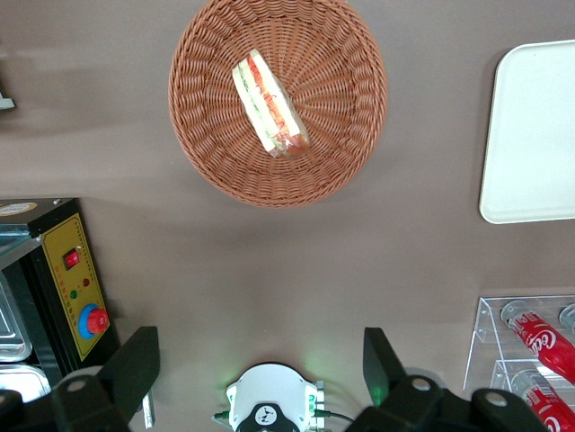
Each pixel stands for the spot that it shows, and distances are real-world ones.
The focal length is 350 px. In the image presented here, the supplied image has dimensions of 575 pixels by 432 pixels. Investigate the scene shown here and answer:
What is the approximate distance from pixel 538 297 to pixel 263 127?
1.916ft

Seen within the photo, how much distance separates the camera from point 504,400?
3.67 inches

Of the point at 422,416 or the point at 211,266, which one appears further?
the point at 211,266

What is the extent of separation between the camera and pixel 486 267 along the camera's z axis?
610mm

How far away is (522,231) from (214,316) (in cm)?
56.6

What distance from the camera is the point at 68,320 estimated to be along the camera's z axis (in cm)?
54.4

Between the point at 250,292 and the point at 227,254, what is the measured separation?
8.7 centimetres

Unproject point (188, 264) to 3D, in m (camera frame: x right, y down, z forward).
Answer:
(-0.182, 0.077, 0.622)

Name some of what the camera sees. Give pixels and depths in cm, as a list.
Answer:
- round reddish-brown basket (207, 172): 50.2 cm
- cream tray (535, 126): 51.7 cm
- sandwich (269, 104): 42.4 cm
- yellow panel (67, 280): 54.3 cm

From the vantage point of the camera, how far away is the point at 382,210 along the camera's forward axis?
574mm

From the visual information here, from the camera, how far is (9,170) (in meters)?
0.56

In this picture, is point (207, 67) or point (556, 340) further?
point (556, 340)

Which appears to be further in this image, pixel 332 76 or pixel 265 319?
pixel 265 319

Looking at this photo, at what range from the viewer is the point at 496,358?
68.2 centimetres

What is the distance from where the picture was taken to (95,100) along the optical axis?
519 millimetres

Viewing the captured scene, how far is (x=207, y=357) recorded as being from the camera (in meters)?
0.70

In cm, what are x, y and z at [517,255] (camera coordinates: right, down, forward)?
(39.5, 5.9, 59.9)

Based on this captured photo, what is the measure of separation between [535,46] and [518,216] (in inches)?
9.96
